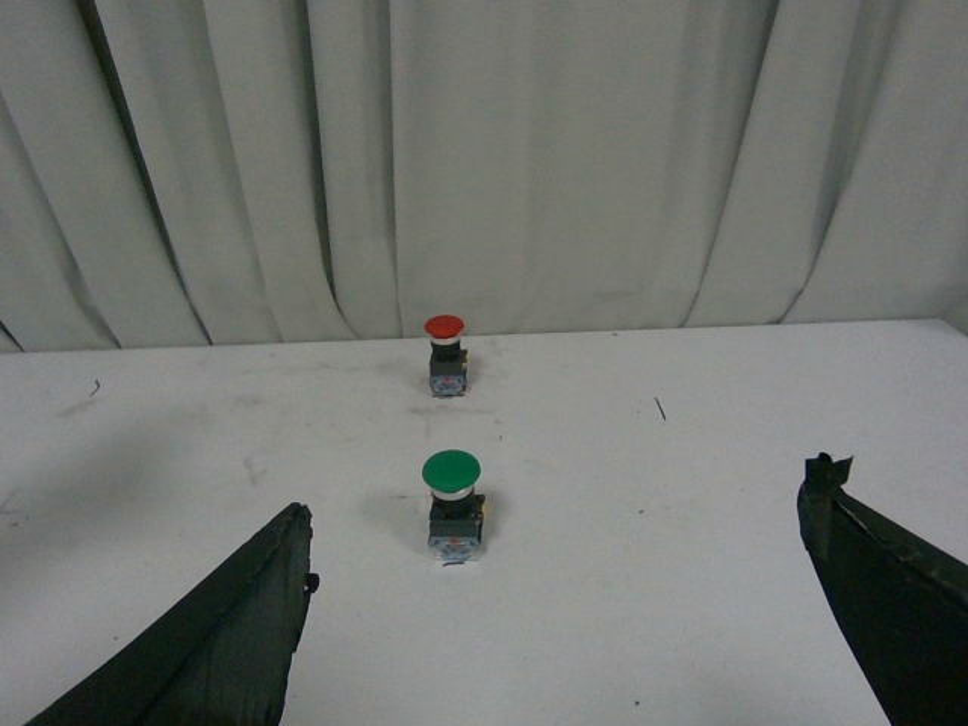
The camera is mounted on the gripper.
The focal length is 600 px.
- How wide does the green button at 451,469 measure (cm)?
- Roughly 3.8 centimetres.
- How distant is the red button at 445,325 from the green button at 451,469 (cm)?
- Roughly 20.8 centimetres.
